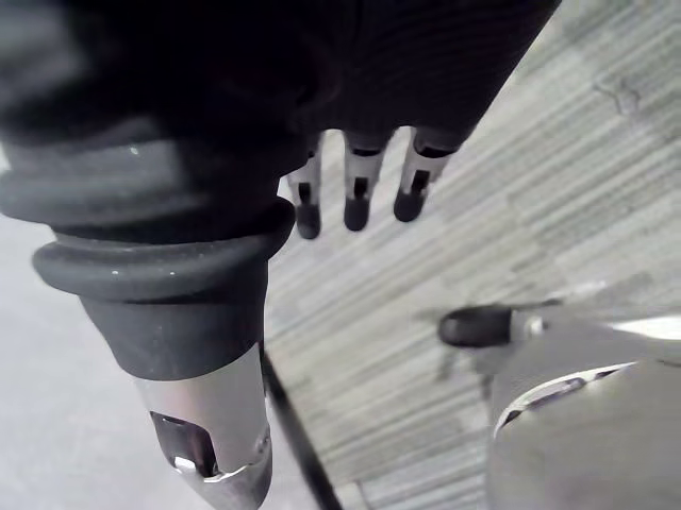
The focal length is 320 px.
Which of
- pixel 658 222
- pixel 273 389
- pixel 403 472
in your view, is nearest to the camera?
pixel 658 222

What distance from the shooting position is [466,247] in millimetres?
515

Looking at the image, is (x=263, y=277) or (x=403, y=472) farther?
(x=403, y=472)

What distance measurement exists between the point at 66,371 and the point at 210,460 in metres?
0.417

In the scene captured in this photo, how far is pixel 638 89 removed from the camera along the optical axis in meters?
0.440

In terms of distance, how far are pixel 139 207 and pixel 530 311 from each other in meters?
0.539

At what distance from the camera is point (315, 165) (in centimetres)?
14.5

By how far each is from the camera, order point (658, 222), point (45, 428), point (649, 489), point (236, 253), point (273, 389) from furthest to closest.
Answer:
1. point (273, 389)
2. point (658, 222)
3. point (45, 428)
4. point (649, 489)
5. point (236, 253)

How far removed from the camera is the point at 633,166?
0.438 metres

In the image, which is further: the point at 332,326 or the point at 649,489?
the point at 332,326

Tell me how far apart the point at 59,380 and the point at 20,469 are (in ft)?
0.307

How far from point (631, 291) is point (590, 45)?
36.4 centimetres

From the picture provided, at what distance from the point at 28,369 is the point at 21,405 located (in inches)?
1.55

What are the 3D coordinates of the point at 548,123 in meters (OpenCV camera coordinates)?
(0.325, -0.216, 0.482)

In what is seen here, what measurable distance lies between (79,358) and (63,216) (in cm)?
45.9

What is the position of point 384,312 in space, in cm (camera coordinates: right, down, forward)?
(9.2, 7.9, 56.3)

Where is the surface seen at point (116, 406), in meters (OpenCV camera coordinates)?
(-0.267, 0.172, 0.399)

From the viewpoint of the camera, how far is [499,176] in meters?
0.503

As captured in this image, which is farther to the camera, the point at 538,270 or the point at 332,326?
the point at 332,326

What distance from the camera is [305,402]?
61.4 centimetres

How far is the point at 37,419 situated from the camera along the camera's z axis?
1.079ft

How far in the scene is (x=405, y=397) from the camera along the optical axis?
0.538 metres

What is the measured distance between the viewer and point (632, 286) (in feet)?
1.410
